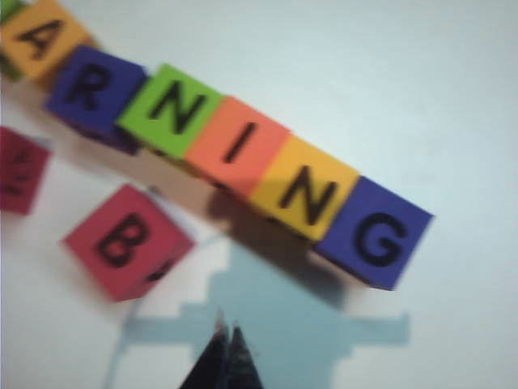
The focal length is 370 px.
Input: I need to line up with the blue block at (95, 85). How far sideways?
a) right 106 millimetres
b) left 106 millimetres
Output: b
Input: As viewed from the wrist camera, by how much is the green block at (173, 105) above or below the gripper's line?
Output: Up 5 millimetres
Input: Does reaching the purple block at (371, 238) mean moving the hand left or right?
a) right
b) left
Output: a
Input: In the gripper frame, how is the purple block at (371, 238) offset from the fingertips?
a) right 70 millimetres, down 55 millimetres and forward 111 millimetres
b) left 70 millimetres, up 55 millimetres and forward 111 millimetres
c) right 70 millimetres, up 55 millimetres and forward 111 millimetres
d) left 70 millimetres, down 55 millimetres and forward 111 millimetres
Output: a
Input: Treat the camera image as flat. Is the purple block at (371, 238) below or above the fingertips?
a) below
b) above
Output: b
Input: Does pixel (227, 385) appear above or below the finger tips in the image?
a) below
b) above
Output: a
